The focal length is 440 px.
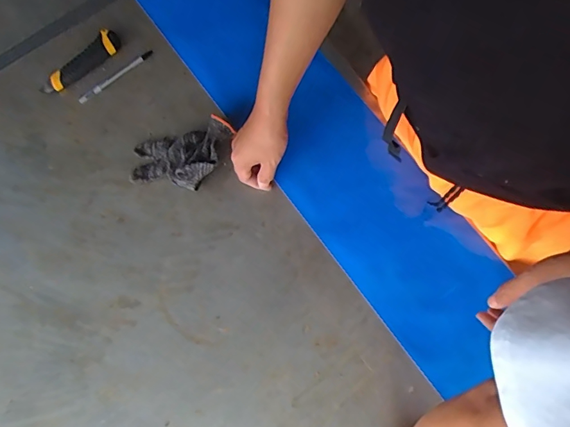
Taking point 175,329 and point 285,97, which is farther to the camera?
point 175,329

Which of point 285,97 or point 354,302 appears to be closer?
point 285,97

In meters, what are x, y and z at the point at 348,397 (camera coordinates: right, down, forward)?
(0.090, 0.261, 0.618)

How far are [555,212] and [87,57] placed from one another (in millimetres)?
753

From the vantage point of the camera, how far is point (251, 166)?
2.086 ft

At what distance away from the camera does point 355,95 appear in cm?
77.0

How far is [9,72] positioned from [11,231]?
11.36 inches

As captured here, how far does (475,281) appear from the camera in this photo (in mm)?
682

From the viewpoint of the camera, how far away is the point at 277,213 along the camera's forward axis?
68.3cm

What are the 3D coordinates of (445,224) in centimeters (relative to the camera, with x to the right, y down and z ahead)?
(25.6, 1.7, 69.9)

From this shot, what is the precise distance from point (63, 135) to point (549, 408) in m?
0.74

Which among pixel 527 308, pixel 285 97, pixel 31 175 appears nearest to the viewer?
pixel 527 308

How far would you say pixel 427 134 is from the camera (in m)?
0.52

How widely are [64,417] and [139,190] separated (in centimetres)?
34.5

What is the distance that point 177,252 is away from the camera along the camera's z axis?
2.200 feet

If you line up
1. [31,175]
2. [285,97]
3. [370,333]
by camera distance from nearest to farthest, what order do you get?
[285,97], [370,333], [31,175]

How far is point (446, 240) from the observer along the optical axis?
2.283ft

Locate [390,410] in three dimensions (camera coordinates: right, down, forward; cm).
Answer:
(14.8, 27.8, 61.6)

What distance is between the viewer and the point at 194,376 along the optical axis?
62.3 centimetres

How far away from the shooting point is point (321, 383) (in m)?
0.62

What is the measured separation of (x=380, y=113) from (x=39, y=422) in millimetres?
688

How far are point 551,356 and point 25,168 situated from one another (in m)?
0.75

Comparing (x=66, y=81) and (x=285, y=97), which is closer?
(x=285, y=97)
